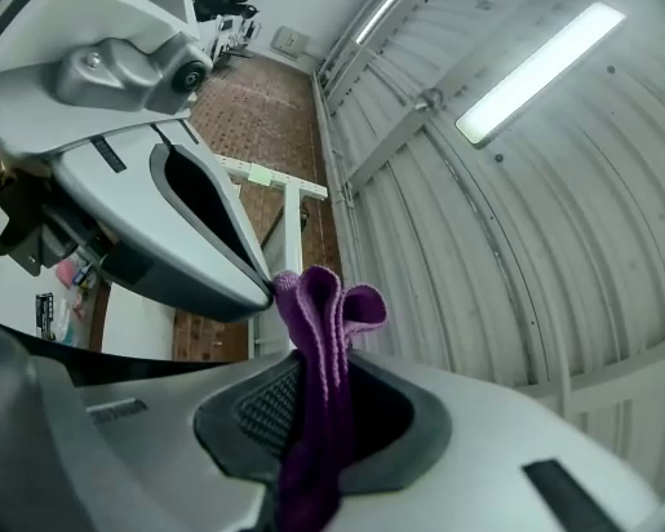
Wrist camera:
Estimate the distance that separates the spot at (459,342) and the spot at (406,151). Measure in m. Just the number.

1.55

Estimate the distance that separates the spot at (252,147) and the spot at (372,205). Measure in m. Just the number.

1.27

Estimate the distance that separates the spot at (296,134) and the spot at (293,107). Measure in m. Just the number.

0.77

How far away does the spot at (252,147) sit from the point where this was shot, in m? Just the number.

1.53

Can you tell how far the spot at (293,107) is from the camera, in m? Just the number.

2.25

